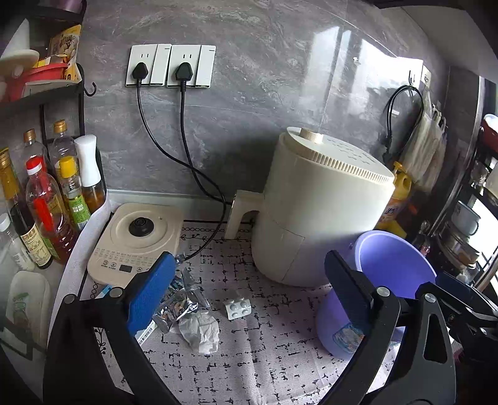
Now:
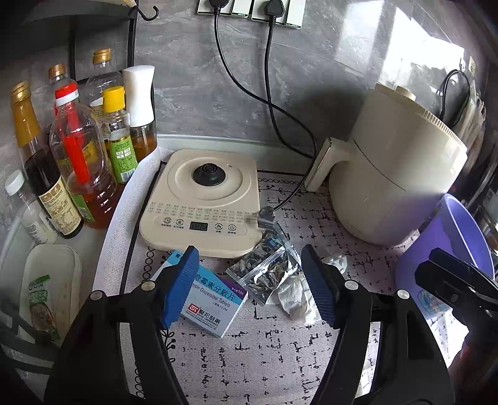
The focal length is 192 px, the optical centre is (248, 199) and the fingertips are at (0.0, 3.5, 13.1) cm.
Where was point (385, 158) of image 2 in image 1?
[281, 209]
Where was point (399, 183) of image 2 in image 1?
[296, 231]
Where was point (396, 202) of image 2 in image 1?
[298, 249]
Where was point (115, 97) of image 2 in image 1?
[68, 166]
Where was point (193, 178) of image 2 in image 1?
[129, 229]
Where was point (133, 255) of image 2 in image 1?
[84, 286]
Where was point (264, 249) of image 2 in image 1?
[169, 289]
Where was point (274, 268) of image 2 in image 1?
[175, 305]
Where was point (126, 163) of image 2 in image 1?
[81, 216]
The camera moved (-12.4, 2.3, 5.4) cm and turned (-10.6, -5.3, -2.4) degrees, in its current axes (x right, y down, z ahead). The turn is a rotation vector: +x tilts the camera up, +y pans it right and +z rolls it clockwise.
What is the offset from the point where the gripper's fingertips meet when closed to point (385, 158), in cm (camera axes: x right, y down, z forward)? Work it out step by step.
In image 1: (281, 209)
Lens distortion: too large to triangulate
Depth ≈ 21.9 cm
Right of the camera ≈ 19.7 cm
Down from the camera ≈ -5.9 cm
Offset = (right, down, depth) - fingertips = (19.7, -5.9, 21.9) - (0.0, 3.5, 13.1) = (19.7, -9.4, 8.8) cm
Would closing now pinch that exact spot? no
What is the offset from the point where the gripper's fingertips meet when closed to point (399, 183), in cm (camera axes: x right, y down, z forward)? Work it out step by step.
In image 1: (296, 231)
Lens distortion: too large to triangulate
Depth ≈ 21.3 cm
Right of the camera ≈ 21.7 cm
Down from the camera ≈ -2.4 cm
Offset = (right, down, depth) - fingertips = (21.7, -2.4, 21.3) - (0.0, 3.5, 13.1) = (21.7, -5.9, 8.2) cm
Would closing now pinch that exact spot? no
